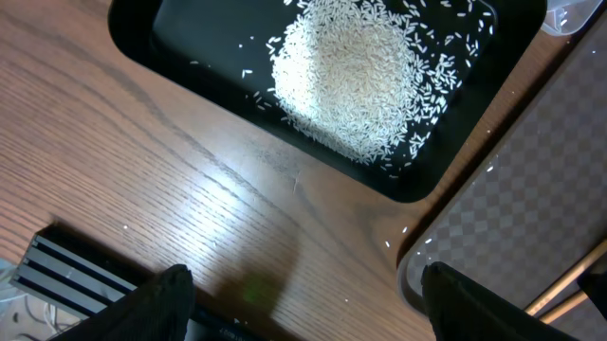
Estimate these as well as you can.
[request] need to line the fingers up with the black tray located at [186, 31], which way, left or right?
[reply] Left.
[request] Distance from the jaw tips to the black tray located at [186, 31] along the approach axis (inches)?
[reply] 7.9 inches.
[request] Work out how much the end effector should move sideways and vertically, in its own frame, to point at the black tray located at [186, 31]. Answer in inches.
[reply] Left 3.8 inches and up 2.5 inches.
